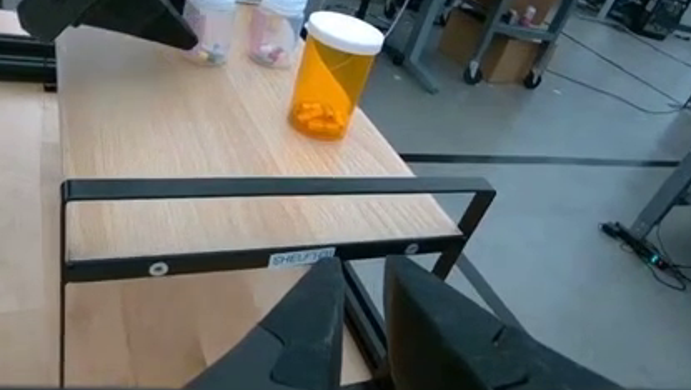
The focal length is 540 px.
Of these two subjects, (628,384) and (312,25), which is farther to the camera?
(628,384)

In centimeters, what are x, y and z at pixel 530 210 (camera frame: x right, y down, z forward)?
(79.9, 6.8, 240.6)

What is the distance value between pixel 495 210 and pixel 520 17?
169.0 centimetres

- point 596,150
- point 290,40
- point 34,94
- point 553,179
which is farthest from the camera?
point 596,150

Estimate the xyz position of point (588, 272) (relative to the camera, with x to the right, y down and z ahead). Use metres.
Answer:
(0.938, 0.300, 2.160)

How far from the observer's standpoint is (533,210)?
7.928 feet

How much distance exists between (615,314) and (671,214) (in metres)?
1.090

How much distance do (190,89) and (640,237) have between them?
2544 millimetres

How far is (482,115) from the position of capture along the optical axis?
3.131 meters

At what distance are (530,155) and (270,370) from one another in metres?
2.990

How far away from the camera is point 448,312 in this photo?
0.080 meters

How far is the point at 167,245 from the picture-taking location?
0.221m

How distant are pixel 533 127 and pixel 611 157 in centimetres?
47.5

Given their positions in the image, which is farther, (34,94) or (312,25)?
(34,94)

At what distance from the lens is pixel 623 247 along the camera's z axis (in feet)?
7.896

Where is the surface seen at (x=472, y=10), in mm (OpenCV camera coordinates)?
(808, -1186, 3507)

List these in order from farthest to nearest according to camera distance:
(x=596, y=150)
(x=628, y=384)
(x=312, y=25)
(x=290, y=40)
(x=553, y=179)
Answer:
1. (x=596, y=150)
2. (x=553, y=179)
3. (x=628, y=384)
4. (x=290, y=40)
5. (x=312, y=25)

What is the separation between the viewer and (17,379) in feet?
0.991

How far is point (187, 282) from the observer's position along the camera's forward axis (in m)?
0.401

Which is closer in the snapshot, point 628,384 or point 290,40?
point 290,40

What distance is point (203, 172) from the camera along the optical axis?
0.270 meters

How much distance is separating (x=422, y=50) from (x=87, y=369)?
11.685 ft

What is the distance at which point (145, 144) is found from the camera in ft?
0.894
